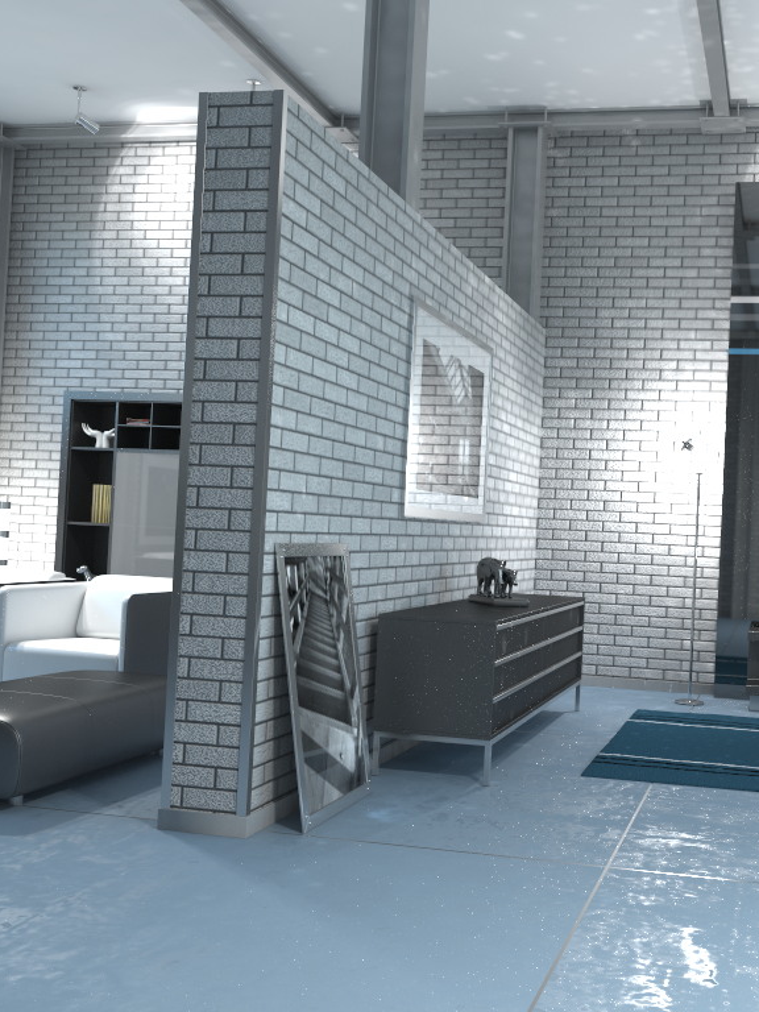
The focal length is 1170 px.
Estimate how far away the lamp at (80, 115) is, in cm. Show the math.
Endpoints: (77, 84), (93, 134)
Physical span: about 36.5 cm
Apparent span = sqrt((93 - 77)^2 + (134 - 84)^2) = 52 px
Depth = focal length * physical span / apparent span = 1170 * 36.5 / 52 = 821.2 cm
